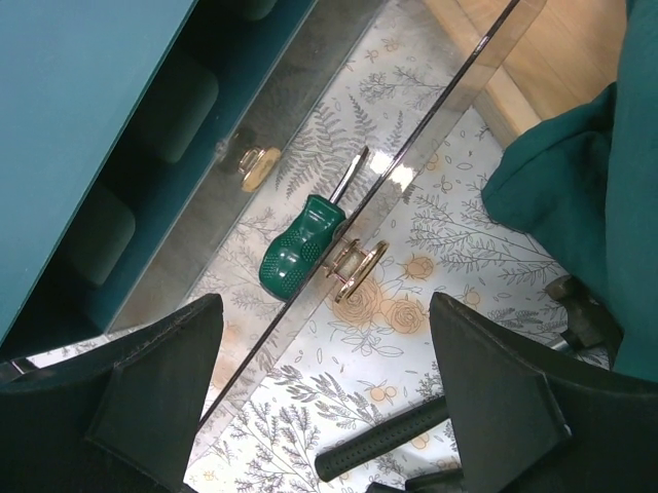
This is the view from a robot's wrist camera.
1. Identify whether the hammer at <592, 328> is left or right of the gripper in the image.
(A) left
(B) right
(B) right
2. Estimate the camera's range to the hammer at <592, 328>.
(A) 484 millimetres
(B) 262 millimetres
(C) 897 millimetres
(B) 262 millimetres
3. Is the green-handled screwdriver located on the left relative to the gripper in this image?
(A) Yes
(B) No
(A) Yes
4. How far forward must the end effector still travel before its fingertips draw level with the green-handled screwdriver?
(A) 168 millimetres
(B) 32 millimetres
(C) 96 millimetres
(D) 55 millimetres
(D) 55 millimetres
